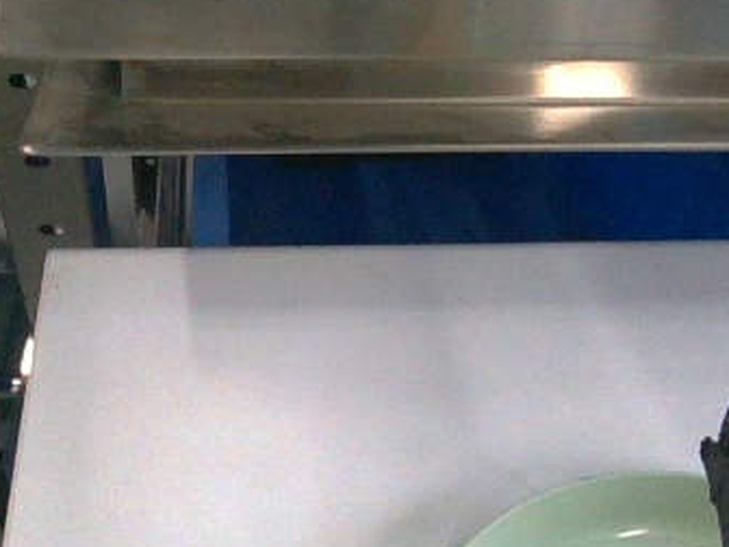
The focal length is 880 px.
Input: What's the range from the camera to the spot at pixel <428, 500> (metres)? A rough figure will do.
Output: 0.28
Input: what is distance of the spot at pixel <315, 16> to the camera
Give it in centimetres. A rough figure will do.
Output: 24
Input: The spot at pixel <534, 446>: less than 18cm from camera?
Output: no
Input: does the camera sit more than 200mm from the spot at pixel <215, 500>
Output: yes
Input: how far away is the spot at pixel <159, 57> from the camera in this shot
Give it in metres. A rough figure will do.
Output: 0.24
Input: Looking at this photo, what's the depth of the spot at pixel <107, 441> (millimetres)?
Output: 284
